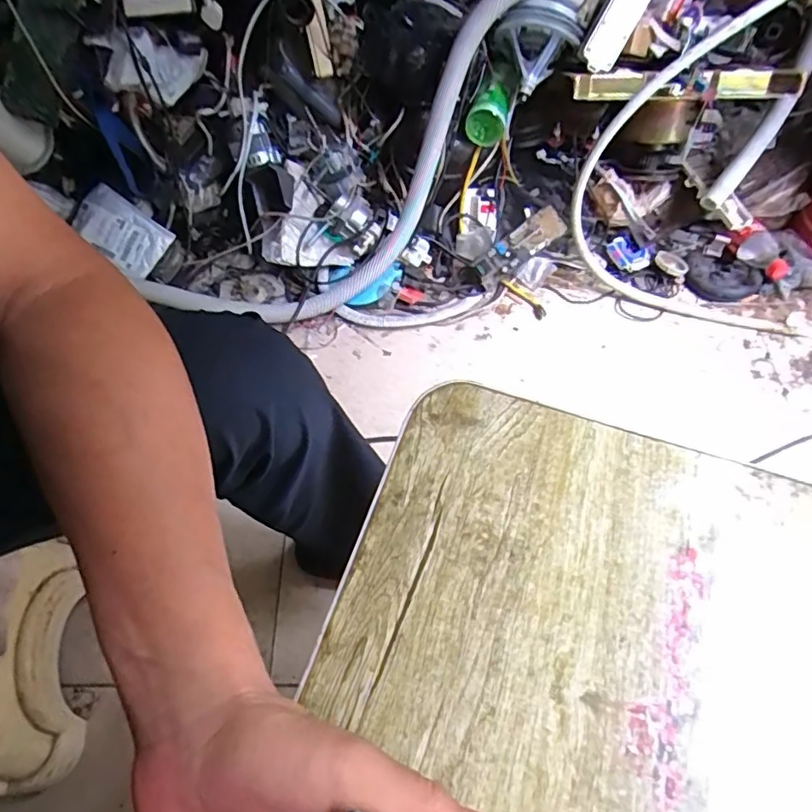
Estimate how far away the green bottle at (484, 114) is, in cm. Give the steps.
Opposite edges: (496, 81), (479, 147)
Physical span ~ 11.6 cm
Apparent span = sqrt((496 - 479)**2 + (147 - 81)**2) = 68 px
Focal length ~ 570 px
Depth = focal length * physical span / apparent span = 570 * 11.6 / 68 = 97.2 cm
